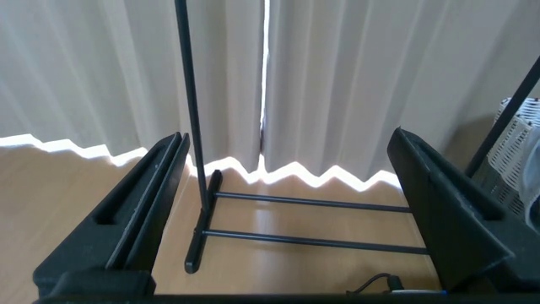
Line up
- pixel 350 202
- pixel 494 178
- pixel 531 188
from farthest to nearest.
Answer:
pixel 350 202 > pixel 494 178 > pixel 531 188

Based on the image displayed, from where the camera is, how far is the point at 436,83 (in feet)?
2.736

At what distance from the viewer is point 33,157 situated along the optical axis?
1.130 metres

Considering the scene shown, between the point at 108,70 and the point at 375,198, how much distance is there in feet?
3.413

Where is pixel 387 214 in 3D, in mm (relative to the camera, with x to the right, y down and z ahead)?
(423, 230, 964)

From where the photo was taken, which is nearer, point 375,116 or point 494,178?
point 494,178

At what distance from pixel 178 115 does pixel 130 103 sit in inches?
7.06

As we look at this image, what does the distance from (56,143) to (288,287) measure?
1097mm

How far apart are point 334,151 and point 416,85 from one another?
1.129ft

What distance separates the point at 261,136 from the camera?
3.292 ft

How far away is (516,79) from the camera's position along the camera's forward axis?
2.581ft

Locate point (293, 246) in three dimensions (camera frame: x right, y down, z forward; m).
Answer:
(0.081, 0.303, 0.857)

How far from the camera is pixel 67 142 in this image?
3.734 feet

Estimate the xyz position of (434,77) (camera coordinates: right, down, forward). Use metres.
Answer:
(0.505, -0.214, 0.827)

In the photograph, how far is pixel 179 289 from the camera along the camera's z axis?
74.4 cm

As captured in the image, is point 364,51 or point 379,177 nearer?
point 364,51

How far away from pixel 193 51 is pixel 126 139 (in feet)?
1.710

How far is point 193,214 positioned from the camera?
93.8cm

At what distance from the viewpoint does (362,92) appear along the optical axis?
2.873 feet

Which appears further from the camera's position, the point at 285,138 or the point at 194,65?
the point at 285,138

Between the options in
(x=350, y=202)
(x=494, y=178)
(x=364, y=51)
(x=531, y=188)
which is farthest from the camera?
(x=350, y=202)

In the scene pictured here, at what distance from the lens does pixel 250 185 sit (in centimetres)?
105.7

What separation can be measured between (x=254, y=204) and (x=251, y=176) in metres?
0.135
